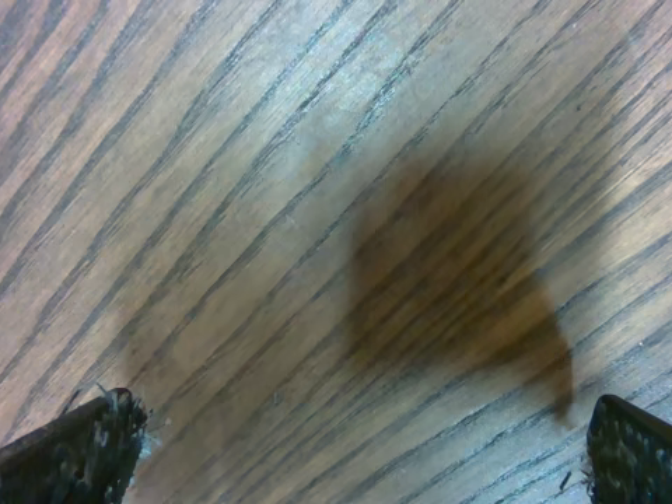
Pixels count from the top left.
true distance pixel (279, 363) to pixel (317, 60)	6.9 cm
pixel (317, 60) depth	9.7 cm
pixel (354, 80) depth from viewpoint	9.6 cm
